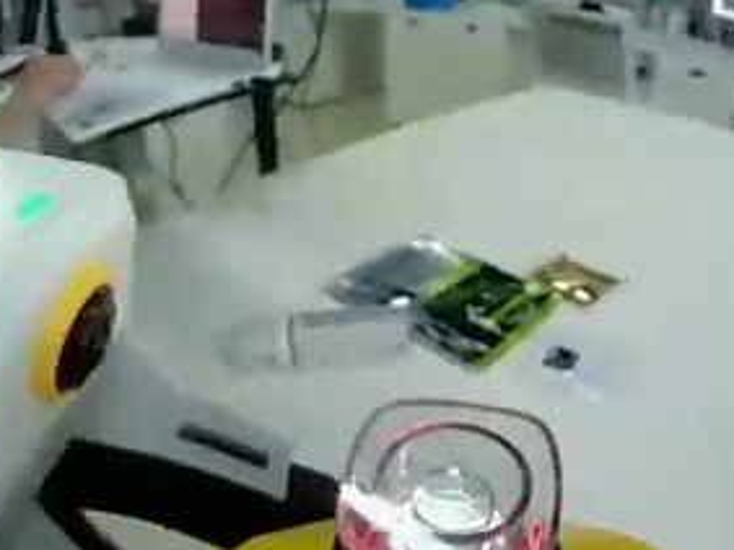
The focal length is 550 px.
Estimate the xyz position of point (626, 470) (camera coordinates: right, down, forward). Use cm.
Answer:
(14.5, 11.3, 27.4)

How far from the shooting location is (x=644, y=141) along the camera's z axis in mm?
809

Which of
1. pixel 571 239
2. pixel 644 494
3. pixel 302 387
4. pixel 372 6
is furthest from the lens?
pixel 372 6

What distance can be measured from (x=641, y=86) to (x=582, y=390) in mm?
2244

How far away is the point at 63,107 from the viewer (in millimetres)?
580

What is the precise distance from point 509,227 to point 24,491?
1.661ft

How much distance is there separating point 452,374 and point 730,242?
1.247 ft

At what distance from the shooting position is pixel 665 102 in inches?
80.99

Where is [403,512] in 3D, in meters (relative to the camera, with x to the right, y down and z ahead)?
(0.005, 0.041, 0.088)

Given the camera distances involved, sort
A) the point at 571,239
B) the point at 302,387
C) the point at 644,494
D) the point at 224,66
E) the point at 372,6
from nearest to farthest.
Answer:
the point at 644,494
the point at 302,387
the point at 571,239
the point at 224,66
the point at 372,6

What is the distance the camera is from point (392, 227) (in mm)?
549

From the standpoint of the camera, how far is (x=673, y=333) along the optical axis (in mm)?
378

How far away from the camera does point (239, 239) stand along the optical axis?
0.538 metres

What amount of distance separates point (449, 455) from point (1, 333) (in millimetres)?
81

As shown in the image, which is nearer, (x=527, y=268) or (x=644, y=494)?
(x=644, y=494)

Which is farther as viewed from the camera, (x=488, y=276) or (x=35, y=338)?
(x=488, y=276)

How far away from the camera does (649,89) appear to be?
2.085 metres

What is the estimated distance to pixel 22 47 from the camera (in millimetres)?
1221

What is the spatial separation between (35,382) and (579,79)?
7.074 feet

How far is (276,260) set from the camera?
502mm

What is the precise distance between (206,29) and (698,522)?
2.522 feet

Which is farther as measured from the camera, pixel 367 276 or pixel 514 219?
pixel 514 219

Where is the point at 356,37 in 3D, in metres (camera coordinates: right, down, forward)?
(-0.112, -1.649, 3.583)
